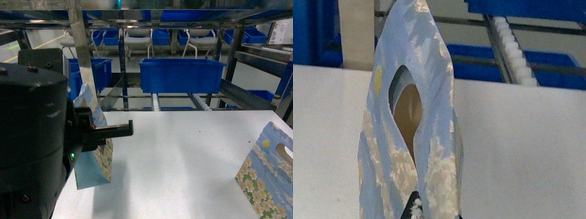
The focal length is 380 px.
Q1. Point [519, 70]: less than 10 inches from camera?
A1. no

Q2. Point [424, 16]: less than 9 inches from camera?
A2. yes

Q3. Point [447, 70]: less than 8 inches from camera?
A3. yes

